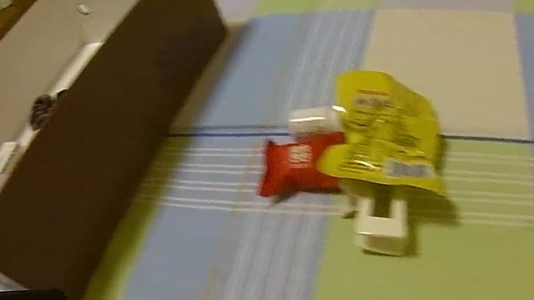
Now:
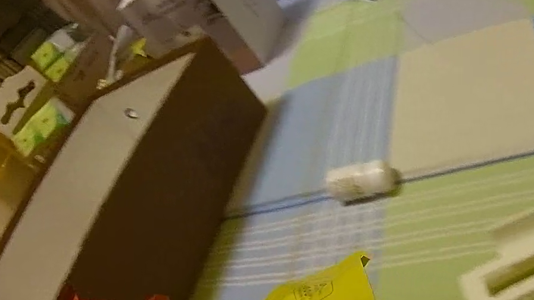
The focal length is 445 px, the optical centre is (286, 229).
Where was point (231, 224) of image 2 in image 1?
[176, 142]
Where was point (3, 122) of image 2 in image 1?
out of view
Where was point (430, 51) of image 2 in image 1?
[408, 15]
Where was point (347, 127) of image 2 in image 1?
[312, 68]
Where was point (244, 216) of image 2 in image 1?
[191, 136]
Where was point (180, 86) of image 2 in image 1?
out of view
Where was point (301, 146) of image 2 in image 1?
[260, 76]
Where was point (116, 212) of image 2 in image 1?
[68, 113]
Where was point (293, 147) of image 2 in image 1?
[251, 76]
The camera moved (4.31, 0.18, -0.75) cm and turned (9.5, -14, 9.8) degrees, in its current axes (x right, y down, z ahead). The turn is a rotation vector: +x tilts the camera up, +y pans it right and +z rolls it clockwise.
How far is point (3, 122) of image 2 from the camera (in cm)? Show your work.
Match in image 1: out of view, so can't triangulate
Depth by eye ~ 131.0 cm
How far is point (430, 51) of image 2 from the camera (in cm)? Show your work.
Match in image 1: (408, 15)
Lens distortion: too large to triangulate
Depth by eye ~ 39.9 cm
